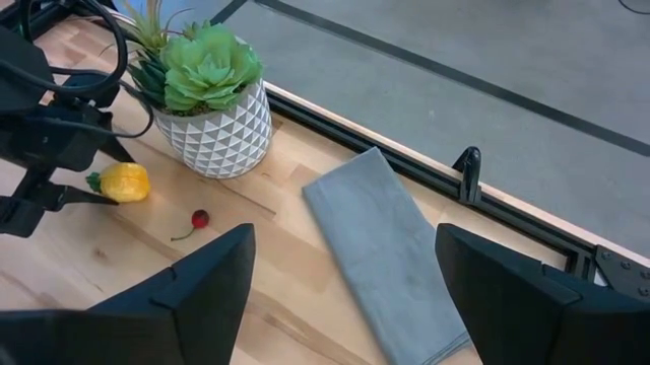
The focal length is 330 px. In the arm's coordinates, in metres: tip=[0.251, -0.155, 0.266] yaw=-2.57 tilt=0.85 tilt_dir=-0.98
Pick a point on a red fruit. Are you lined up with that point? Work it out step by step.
Red fruit: at (199, 216)
Going straight down, the gripper lands at: (340, 319)
Offset right in the image ≈ -0.166 m
Offset up in the image ≈ 0.112 m
Image right, in the arm's axes = (cos(yaw), sin(yaw)) = (cos(-2.57), sin(-2.57)) = (-0.841, -0.541)
Image up, in the arm's axes = (-sin(yaw), cos(yaw)) = (0.541, -0.841)
Move = offset right × image right + offset up × image up = -0.166 × (-0.841, -0.541) + 0.112 × (0.541, -0.841) = (0.200, -0.004) m
New position = tip + move = (0.251, -0.155) + (0.200, -0.004) = (0.451, -0.159) m
Distance to move = √(0.200² + (-0.004)²) = 0.200 m
Lined up (within 0.02 m)? 0.200 ≥ 0.02, so no
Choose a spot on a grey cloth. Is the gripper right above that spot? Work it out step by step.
Grey cloth: at (376, 227)
Going straight down, the gripper lands at: (340, 319)
Offset right in the image ≈ 0.044 m
Offset up in the image ≈ 0.101 m
Image right, in the arm's axes = (cos(yaw), sin(yaw)) = (cos(-2.57), sin(-2.57)) = (-0.841, -0.541)
Image up, in the arm's axes = (-sin(yaw), cos(yaw)) = (0.541, -0.841)
Move = offset right × image right + offset up × image up = 0.044 × (-0.841, -0.541) + 0.101 × (0.541, -0.841) = (0.018, -0.109) m
New position = tip + move = (0.251, -0.155) + (0.018, -0.109) = (0.269, -0.264) m
Distance to move = √(0.018² + (-0.109)²) = 0.110 m
Lined up (within 0.02 m)? 0.110 ≥ 0.02, so no
